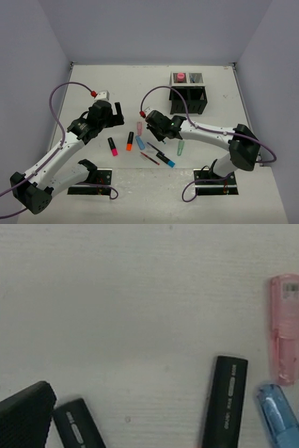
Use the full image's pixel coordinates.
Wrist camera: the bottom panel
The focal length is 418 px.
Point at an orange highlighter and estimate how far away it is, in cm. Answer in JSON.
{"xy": [220, 424], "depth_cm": 30.5}
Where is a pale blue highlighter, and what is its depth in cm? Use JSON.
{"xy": [286, 434], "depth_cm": 31.8}
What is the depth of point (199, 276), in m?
0.309
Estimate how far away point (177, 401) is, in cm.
31.1
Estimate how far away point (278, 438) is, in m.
0.318
